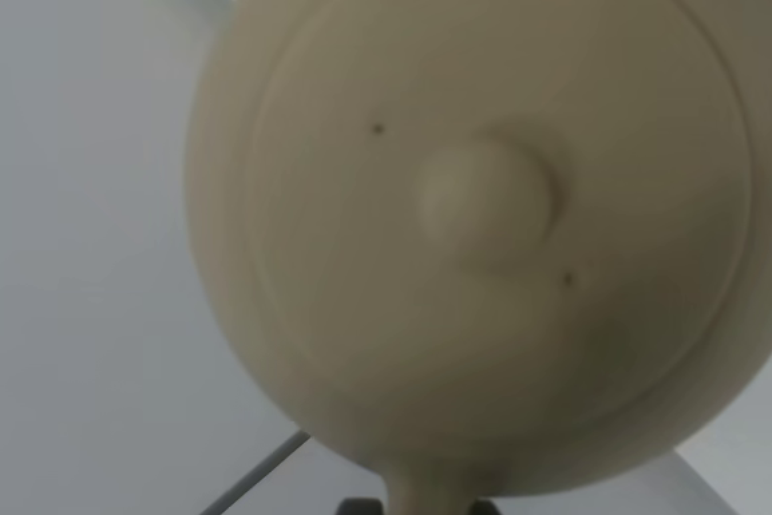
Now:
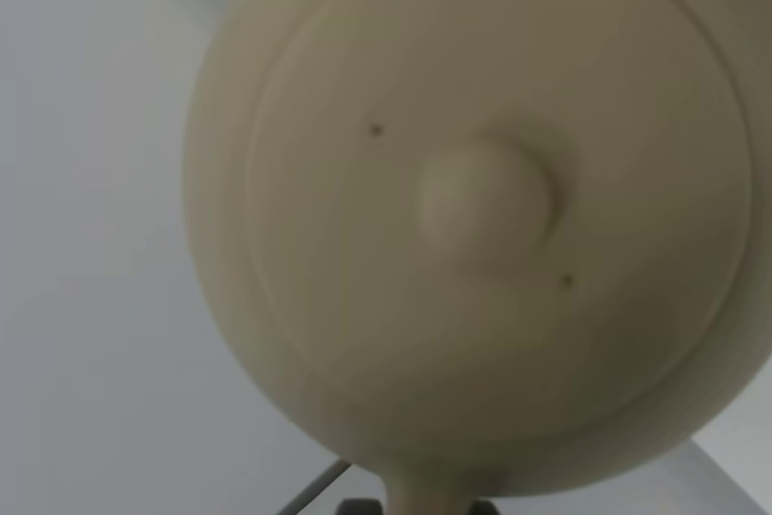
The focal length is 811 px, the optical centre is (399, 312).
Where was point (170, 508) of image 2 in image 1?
[119, 486]
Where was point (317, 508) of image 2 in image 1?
[269, 486]
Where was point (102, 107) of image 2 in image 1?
[52, 74]
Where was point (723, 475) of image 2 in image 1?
[669, 451]
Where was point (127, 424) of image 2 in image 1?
[75, 400]
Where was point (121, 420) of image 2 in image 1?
[68, 396]
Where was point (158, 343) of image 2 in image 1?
[108, 317]
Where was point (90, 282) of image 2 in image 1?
[37, 254]
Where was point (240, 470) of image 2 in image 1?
[191, 447]
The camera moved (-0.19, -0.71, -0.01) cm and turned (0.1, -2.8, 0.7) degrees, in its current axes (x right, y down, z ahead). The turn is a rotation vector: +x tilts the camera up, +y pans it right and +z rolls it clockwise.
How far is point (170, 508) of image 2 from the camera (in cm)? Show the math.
In image 1: (119, 486)
Lens distortion: small
With the camera's turn undone = (119, 486) rotated by (-0.1, 2.8, -0.7) degrees = (165, 488)
Parallax in y = 488 - 508 = -20 px
Pixels from centre = 488 - 312 = 176 px
Depth = (focal length * move down - pixels from centre * move ahead) / parallax = (811 * (-0.71) - 176 * (-0.01)) / (-20) = (-575.81 - (-1.76)) / (-20) = -574.05 / (-20) = 28.7 cm
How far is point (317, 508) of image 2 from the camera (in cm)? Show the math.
In image 1: (269, 486)
Lens distortion: small
With the camera's turn undone = (269, 486) rotated by (-0.1, 2.8, -0.7) degrees = (311, 488)
Parallax in y = 488 - 508 = -20 px
Pixels from centre = 488 - 312 = 176 px
Depth = (focal length * move down - pixels from centre * move ahead) / parallax = (811 * (-0.71) - 176 * (-0.01)) / (-20) = (-575.81 - (-1.76)) / (-20) = -574.05 / (-20) = 28.7 cm
